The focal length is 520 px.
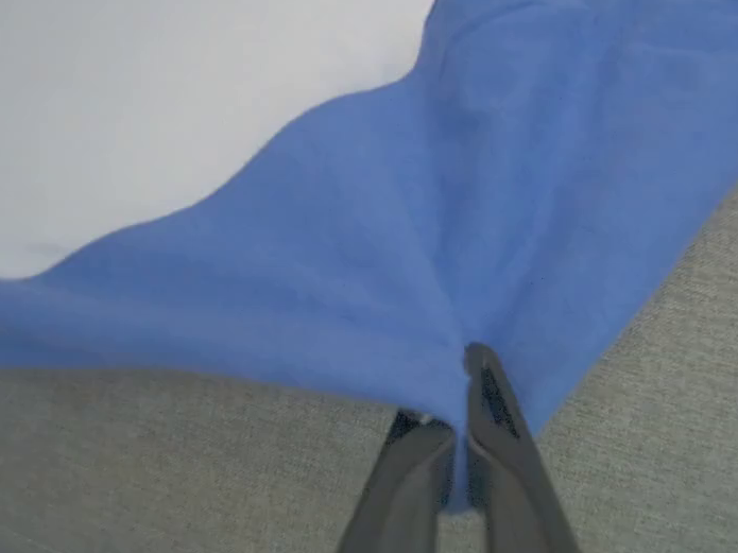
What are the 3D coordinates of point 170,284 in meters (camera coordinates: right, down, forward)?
(-0.050, 0.002, 0.143)

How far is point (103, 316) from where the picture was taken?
143mm

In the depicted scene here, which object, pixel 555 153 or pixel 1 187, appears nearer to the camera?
pixel 555 153

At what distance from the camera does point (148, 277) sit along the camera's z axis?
0.14 m

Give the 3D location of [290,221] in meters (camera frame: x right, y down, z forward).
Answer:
(-0.020, -0.014, 0.140)

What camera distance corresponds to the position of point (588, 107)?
148 mm

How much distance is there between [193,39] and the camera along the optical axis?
0.20 m

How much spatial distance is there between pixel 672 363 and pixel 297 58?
152 mm

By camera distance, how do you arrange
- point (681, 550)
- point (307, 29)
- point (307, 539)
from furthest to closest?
point (307, 29), point (307, 539), point (681, 550)

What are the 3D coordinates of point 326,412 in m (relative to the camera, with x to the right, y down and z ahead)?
(-0.012, 0.039, 0.151)

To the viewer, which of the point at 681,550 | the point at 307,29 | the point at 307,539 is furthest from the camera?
the point at 307,29

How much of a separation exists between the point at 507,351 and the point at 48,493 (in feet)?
0.47

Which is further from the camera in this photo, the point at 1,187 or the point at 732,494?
the point at 1,187

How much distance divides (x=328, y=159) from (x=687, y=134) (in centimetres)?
10.0

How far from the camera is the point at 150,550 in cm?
15.2

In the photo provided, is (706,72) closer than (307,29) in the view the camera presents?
Yes

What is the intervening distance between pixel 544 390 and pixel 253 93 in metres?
0.14

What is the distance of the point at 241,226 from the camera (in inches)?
5.66

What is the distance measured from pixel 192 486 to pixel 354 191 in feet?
0.31

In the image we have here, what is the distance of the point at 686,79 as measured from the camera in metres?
0.14

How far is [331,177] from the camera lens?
0.14m

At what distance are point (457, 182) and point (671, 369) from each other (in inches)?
3.05

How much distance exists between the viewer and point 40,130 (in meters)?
0.20
